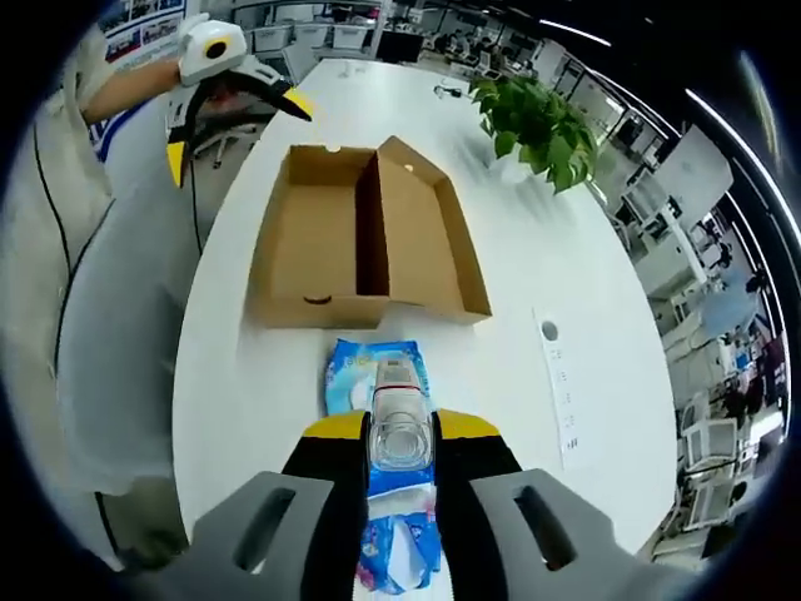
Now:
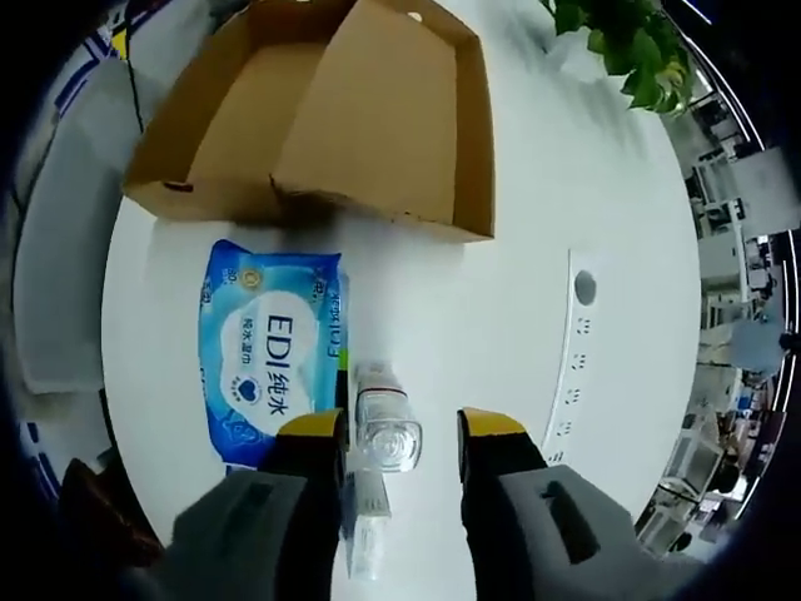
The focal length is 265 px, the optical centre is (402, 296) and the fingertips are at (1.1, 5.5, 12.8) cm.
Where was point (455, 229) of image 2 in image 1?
[469, 314]
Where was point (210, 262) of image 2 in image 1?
[334, 353]
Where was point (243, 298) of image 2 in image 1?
[361, 375]
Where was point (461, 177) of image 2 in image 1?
[461, 279]
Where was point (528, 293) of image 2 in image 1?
[516, 343]
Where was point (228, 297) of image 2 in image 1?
[349, 376]
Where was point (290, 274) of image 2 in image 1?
[391, 355]
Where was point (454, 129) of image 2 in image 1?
[449, 247]
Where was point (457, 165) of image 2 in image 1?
[457, 272]
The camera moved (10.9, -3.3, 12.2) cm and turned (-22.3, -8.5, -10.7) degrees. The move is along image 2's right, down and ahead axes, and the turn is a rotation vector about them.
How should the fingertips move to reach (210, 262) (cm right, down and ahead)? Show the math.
Same point in image 1: (334, 353)
Lens distortion: too large to triangulate
Estimated depth ≈ 15.8 cm
Right of the camera ≈ -14.2 cm
Down from the camera ≈ -2.5 cm
Offset = (right, down, depth) - fingertips = (-14.2, -2.5, 15.8) - (1.1, 5.5, 12.8) = (-15.3, -8.0, 3.0) cm
If I closed now, would that point be between the fingertips? no
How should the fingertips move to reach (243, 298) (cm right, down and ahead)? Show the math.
Same point in image 1: (361, 375)
Lens distortion: too large to triangulate
Estimated depth ≈ 16.6 cm
Right of the camera ≈ -11.4 cm
Down from the camera ≈ 0.2 cm
Offset = (right, down, depth) - fingertips = (-11.4, 0.2, 16.6) - (1.1, 5.5, 12.8) = (-12.5, -5.3, 3.8) cm
If I closed now, would that point be between the fingertips? no
